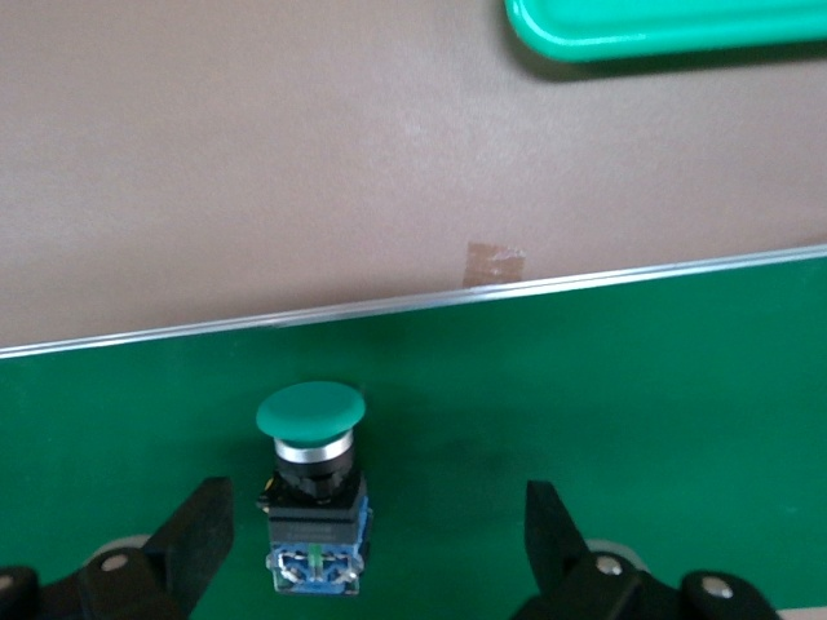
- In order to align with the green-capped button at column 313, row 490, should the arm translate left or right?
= left
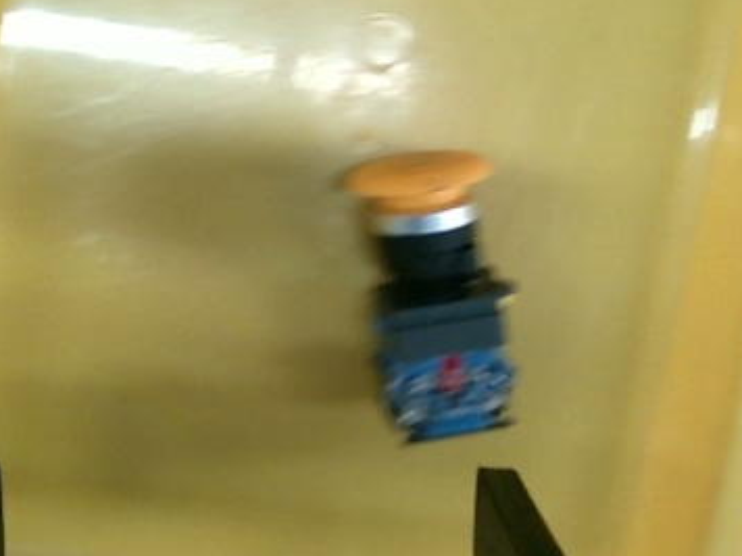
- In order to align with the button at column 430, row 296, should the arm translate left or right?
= right
